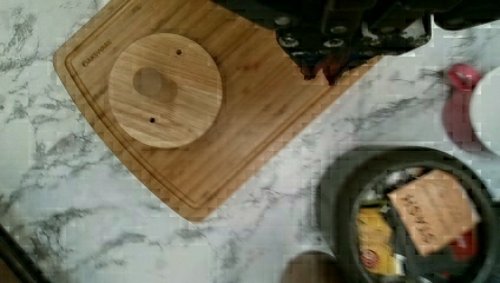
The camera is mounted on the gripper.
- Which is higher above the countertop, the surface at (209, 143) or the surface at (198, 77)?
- the surface at (198, 77)
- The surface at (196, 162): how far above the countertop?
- roughly 0.02 m
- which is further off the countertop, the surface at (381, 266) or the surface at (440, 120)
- the surface at (381, 266)
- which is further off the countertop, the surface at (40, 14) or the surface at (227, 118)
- the surface at (227, 118)
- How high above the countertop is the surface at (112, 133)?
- roughly 0.02 m
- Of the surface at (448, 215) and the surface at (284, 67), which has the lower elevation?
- the surface at (284, 67)
